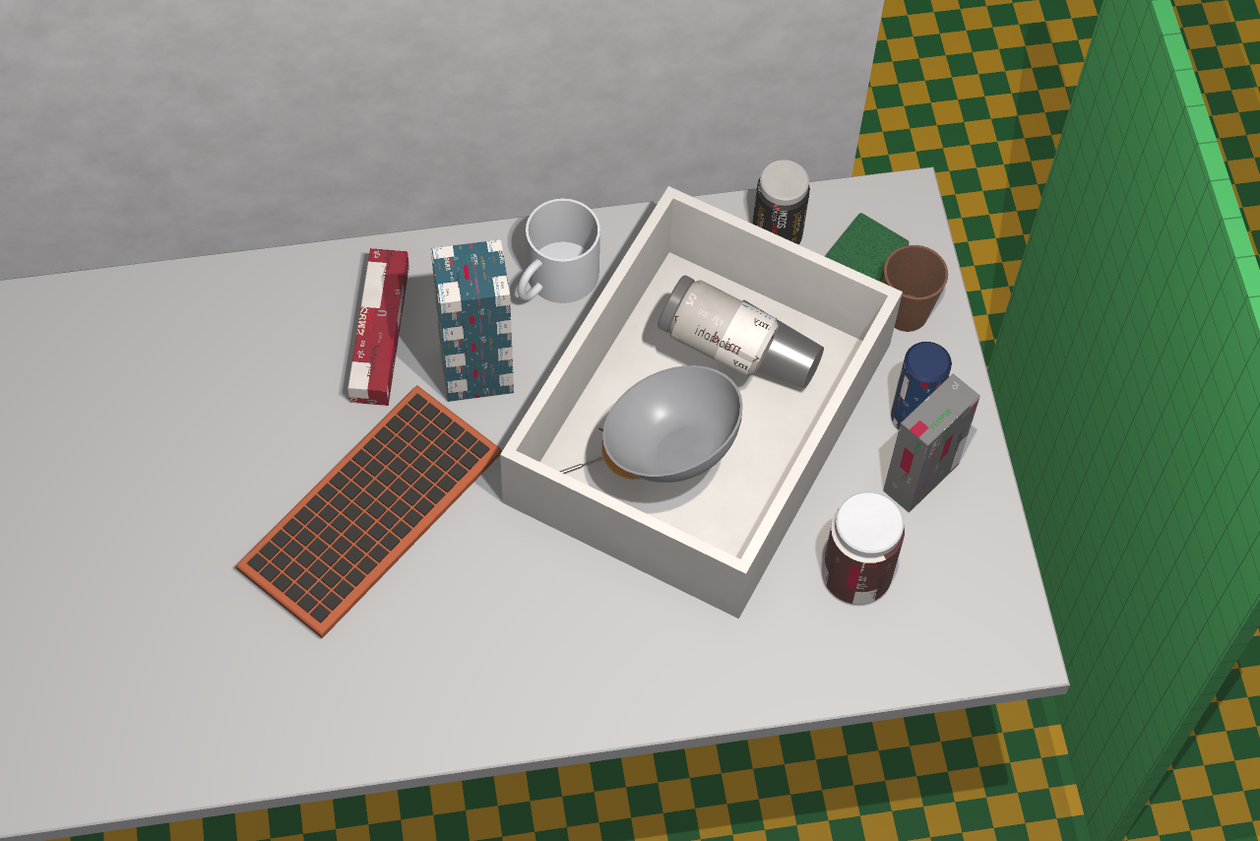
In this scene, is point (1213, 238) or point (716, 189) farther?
point (716, 189)

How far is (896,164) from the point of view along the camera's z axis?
3767mm

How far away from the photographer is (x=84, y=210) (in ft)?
10.789

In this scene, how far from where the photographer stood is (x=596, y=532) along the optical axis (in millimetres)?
2667

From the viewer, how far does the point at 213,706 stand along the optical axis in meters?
2.604

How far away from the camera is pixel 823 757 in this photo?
3.299 meters

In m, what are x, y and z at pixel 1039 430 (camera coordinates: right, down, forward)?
(0.552, 0.014, 3.245)

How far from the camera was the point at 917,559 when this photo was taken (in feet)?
8.882

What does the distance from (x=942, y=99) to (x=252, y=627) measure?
1.665 meters

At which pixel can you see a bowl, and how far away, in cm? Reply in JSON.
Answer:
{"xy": [673, 423], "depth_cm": 269.1}

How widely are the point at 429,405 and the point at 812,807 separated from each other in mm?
879

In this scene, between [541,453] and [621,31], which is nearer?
[541,453]

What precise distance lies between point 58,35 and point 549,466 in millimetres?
832

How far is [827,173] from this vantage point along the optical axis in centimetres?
350.6

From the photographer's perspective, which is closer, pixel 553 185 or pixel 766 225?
pixel 766 225

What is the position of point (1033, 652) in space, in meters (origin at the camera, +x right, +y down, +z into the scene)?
(0.446, 0.256, 2.657)

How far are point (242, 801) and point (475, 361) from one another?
21.73 inches

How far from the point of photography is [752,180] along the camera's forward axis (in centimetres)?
349.0
